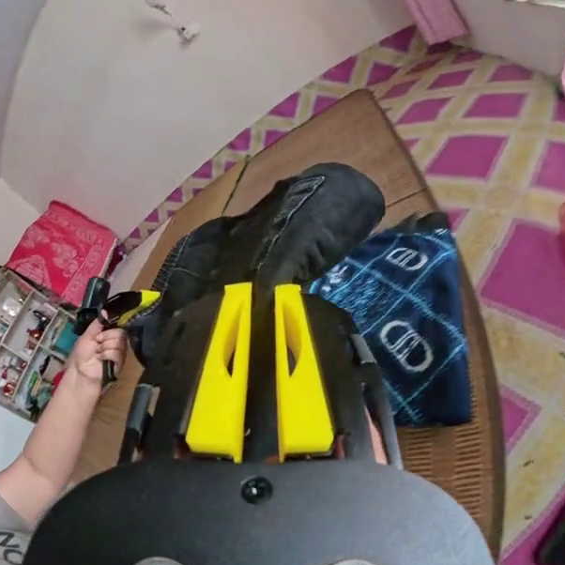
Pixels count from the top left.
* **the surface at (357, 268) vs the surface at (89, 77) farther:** The surface at (89, 77)
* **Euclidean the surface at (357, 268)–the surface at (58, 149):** 13.4 feet
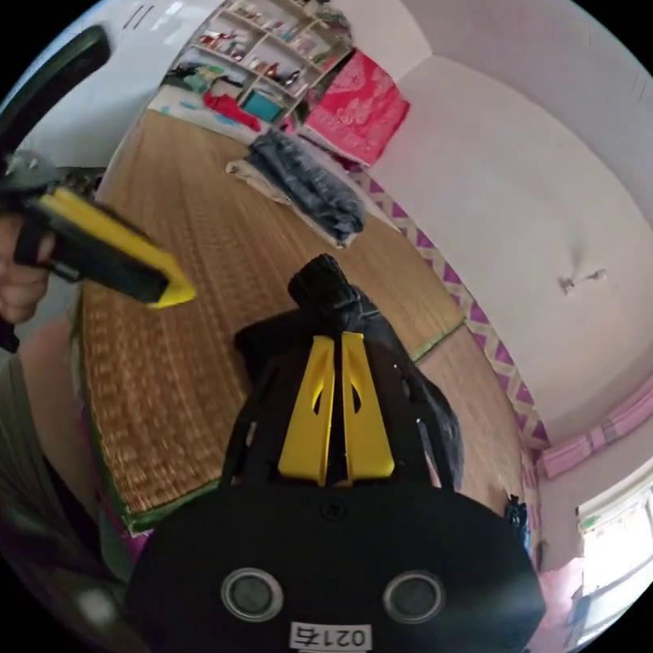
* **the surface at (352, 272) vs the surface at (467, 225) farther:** The surface at (467, 225)
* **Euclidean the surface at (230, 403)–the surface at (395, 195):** 11.2 feet
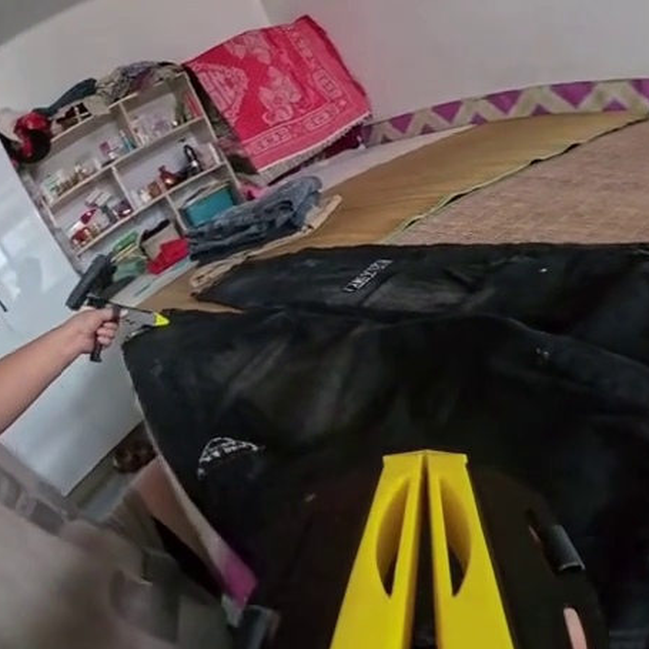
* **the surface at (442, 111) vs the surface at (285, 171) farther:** The surface at (285, 171)
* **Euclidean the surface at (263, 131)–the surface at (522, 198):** 10.8 feet
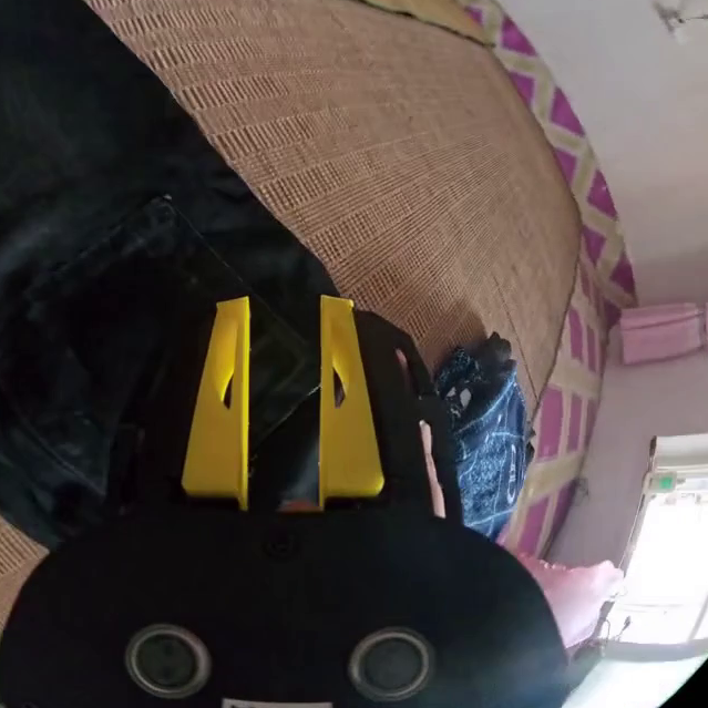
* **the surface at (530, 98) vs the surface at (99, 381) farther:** The surface at (530, 98)
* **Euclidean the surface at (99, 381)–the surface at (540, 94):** 8.7 feet
